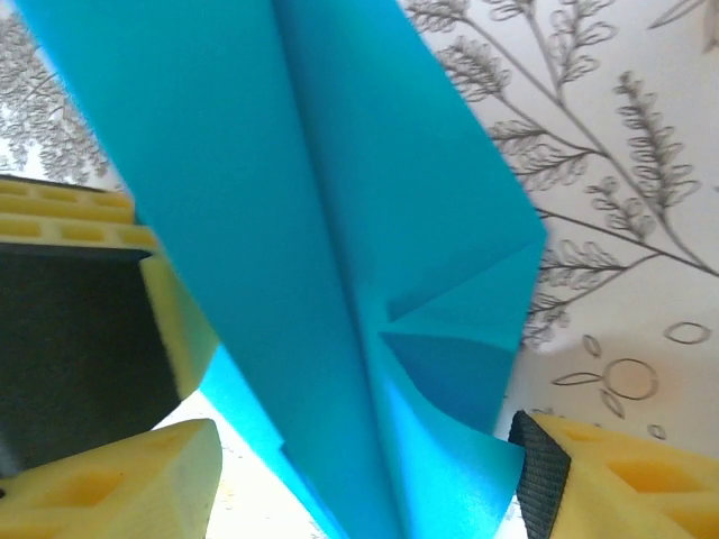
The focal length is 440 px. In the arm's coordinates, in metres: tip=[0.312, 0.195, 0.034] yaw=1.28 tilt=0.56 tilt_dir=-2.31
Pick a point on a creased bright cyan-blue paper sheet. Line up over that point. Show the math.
Creased bright cyan-blue paper sheet: pixel (353, 236)
Where the gripper would land: (392, 410)
Offset right in the image ≈ -0.012 m
Offset up in the image ≈ 0.040 m
Image right, in the arm's axes = (cos(yaw), sin(yaw)) = (cos(1.28), sin(1.28)) = (0.287, 0.958)
Image up, in the arm's axes = (-sin(yaw), cos(yaw)) = (-0.958, 0.287)
Move = offset right × image right + offset up × image up = -0.012 × (0.287, 0.958) + 0.040 × (-0.958, 0.287) = (-0.042, 0.000) m
Goal = tip + move = (0.312, 0.195) + (-0.042, 0.000) = (0.270, 0.195) m
Distance to move = √((-0.042)² + 0.000²) = 0.042 m
Lined up already (within 0.02 m)? 0.042 ≥ 0.02, so no
